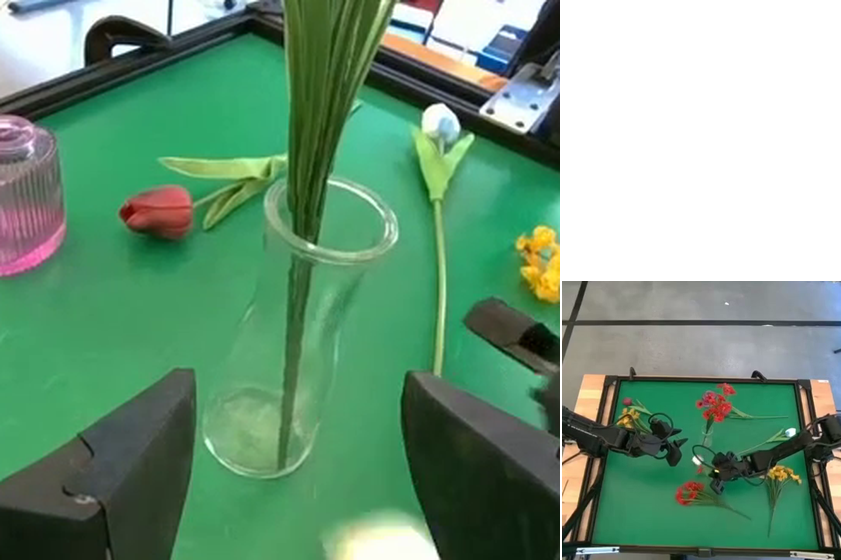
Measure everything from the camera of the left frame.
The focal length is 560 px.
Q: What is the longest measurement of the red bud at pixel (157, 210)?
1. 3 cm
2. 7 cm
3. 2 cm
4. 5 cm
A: 4.
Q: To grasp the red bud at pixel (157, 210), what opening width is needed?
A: 3 cm
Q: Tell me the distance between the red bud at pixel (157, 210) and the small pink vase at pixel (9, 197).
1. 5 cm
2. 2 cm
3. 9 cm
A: 3.
